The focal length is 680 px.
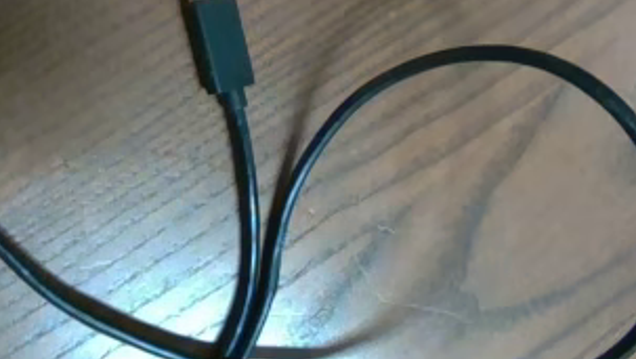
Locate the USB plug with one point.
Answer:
(217,19)

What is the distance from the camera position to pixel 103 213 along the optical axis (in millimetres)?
192

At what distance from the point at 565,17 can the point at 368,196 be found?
100 millimetres

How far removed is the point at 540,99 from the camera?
0.827 feet

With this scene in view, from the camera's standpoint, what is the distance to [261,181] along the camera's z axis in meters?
0.21

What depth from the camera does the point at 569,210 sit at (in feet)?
0.86

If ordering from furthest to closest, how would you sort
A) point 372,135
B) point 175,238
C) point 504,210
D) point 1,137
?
point 504,210 > point 372,135 > point 175,238 > point 1,137

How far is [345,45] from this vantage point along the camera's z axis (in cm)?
21.9

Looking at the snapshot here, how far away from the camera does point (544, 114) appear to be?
25.3 cm

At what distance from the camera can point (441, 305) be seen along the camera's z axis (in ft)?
0.79

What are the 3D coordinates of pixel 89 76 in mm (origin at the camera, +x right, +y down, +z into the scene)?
(-65, -29, 187)

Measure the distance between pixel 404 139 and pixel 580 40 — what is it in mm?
81

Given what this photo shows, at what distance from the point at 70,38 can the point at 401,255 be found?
12.6 cm

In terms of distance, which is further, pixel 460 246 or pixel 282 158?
pixel 460 246

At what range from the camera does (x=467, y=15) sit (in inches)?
9.32

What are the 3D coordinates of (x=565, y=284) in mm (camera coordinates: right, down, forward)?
(91, 39, 263)

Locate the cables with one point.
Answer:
(250,200)

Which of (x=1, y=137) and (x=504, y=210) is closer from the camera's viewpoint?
(x=1, y=137)

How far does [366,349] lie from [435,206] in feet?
0.17
